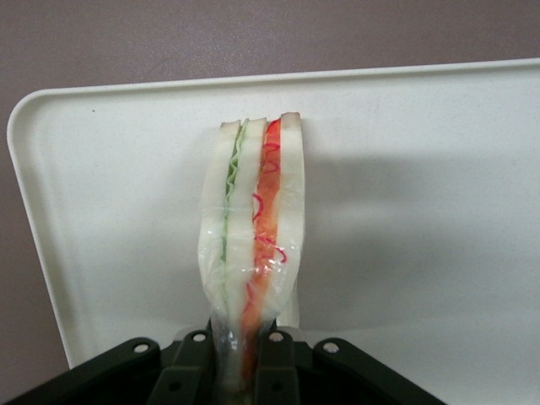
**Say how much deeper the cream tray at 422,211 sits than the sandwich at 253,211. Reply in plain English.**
Along the optical axis, the cream tray at 422,211 is offset behind the sandwich at 253,211 by 6.0cm.

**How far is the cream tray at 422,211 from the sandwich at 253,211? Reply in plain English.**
The actual distance between the cream tray at 422,211 and the sandwich at 253,211 is close to 12.4cm.

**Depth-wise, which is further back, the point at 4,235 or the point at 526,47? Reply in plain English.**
Checking the point at 4,235 against the point at 526,47, the farther from the camera turns out to be the point at 4,235.

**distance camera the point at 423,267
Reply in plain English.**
Judging by eye, the point at 423,267 is 22.7cm from the camera.

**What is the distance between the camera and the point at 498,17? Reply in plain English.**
The depth of the point at 498,17 is 18.4cm.

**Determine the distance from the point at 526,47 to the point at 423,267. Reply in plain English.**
The vector from the point at 526,47 to the point at 423,267 has a length of 14.4cm.

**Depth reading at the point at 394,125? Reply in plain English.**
Seen from the camera, the point at 394,125 lies at a depth of 20.2cm.

